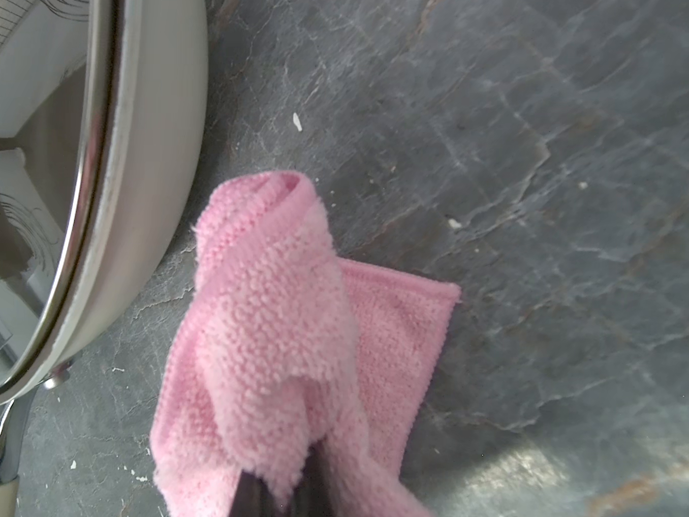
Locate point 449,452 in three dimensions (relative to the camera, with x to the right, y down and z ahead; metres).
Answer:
(0.040, 0.071, 0.141)

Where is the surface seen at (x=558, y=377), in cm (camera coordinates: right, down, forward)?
(7.0, 3.8, 12.9)

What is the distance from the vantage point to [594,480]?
0.13 metres

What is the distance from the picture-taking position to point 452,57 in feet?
0.45

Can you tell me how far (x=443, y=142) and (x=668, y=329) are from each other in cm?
8.6

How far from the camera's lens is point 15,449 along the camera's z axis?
0.14m

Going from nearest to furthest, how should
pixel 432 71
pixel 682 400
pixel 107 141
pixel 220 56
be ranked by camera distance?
pixel 107 141 → pixel 682 400 → pixel 432 71 → pixel 220 56

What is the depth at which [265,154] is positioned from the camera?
0.17 meters

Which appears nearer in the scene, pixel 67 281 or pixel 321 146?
pixel 67 281

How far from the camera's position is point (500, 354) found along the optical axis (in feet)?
0.44

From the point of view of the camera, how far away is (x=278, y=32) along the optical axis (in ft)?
0.54

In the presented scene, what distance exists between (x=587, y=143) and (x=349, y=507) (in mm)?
122

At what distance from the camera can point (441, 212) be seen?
14.0cm

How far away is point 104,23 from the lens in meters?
0.08

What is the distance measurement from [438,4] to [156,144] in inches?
4.50

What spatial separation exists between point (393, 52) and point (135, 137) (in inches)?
4.13

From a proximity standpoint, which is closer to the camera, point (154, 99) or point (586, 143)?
point (154, 99)

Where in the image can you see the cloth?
(278, 310)
